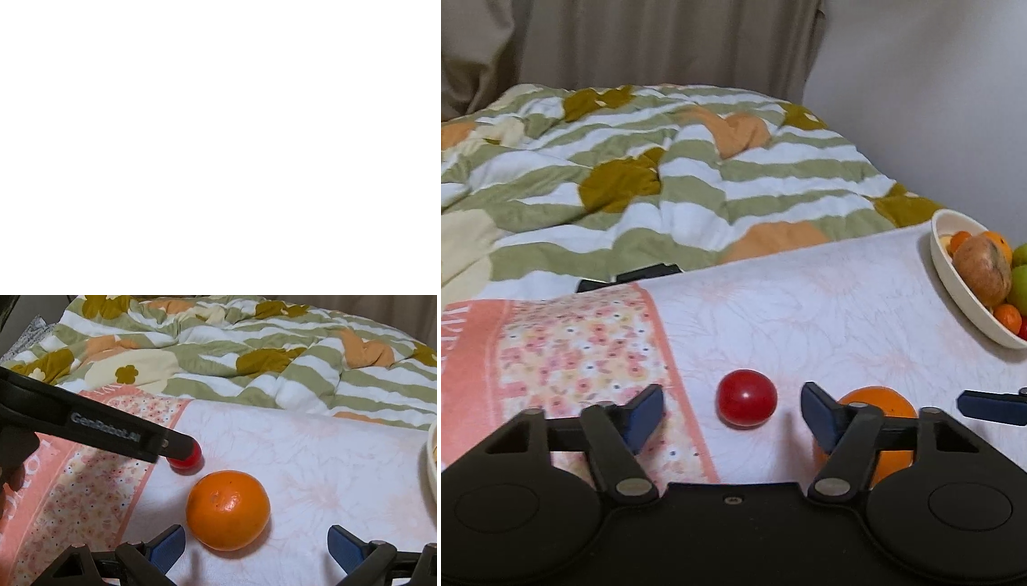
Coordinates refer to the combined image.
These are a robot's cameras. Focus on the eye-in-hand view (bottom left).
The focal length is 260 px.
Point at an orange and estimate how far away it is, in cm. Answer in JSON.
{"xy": [228, 510], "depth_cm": 15.9}
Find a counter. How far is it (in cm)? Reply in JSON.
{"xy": [321, 448], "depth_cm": 24.6}
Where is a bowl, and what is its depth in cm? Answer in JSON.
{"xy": [434, 485], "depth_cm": 19.2}
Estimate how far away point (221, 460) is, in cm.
23.5
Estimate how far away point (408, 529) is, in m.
0.194
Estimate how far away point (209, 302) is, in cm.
93.0
